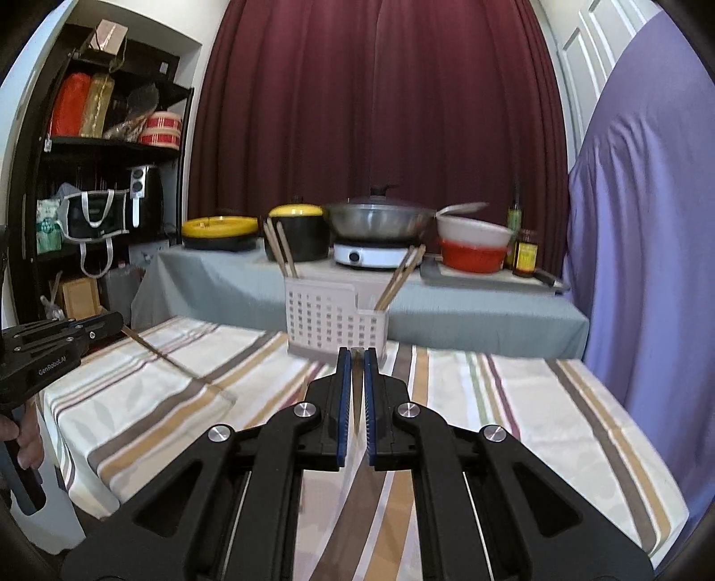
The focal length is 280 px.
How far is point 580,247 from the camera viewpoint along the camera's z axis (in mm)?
684

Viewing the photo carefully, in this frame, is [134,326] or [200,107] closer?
[134,326]

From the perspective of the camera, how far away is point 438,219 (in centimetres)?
69.7

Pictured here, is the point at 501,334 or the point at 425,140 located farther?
the point at 425,140

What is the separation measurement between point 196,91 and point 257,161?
61.0 cm

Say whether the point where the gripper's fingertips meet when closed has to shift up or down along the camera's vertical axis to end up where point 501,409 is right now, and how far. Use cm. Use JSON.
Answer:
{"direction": "down", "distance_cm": 14.3}

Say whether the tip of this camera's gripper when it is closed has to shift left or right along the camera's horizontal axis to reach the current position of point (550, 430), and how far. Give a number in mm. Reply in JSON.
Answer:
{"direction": "right", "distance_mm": 265}

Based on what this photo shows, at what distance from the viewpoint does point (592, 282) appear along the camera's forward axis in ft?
1.927

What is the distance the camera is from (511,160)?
2.991 feet

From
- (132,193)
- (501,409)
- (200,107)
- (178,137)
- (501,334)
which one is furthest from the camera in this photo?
(200,107)

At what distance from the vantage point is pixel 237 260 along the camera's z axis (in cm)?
81.3

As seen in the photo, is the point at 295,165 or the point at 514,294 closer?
the point at 514,294

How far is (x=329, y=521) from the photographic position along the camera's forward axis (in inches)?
7.13

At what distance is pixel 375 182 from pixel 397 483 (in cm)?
104.9

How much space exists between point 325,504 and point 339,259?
1.996ft

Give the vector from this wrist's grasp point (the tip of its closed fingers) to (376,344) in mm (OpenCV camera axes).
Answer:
(30, 58, 332)

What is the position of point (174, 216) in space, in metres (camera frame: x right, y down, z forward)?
(-0.881, -0.343, 1.077)

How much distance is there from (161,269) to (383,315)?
0.825 metres

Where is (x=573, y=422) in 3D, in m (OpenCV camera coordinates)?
(0.316, 0.197, 0.275)

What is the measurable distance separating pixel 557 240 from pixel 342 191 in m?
0.893

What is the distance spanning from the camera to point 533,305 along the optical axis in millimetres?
559

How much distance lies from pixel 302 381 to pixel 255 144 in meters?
1.178

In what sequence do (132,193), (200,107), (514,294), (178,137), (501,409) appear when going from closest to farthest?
(501,409), (514,294), (132,193), (178,137), (200,107)

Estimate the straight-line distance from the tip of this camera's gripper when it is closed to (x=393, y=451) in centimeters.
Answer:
6.7

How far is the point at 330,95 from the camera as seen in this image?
99.9 cm

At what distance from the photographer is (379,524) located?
0.590ft

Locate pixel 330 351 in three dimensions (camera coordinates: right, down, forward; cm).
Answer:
(-4.9, 11.2, 48.0)
